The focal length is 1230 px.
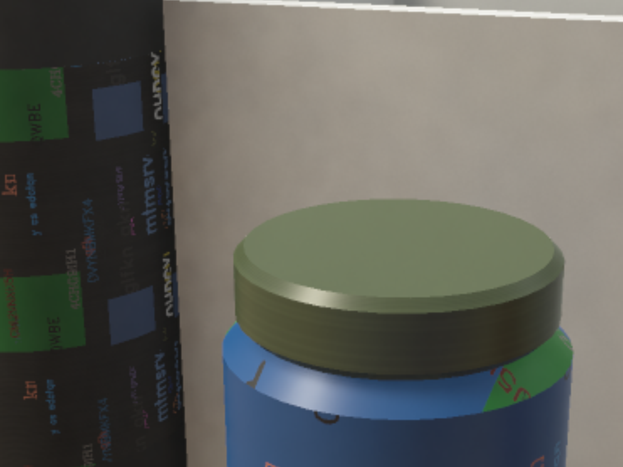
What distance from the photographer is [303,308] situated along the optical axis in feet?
0.674

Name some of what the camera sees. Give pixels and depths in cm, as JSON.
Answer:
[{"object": "jar", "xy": [395, 457], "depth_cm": 20.5}]

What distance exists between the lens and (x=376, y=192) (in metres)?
0.325

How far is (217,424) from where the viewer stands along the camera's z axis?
0.364 meters

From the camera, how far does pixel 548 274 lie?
0.214 meters

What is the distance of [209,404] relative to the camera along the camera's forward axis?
36.3 centimetres

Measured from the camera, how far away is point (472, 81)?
0.308 meters

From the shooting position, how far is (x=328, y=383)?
20.8 centimetres

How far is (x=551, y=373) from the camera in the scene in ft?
0.710
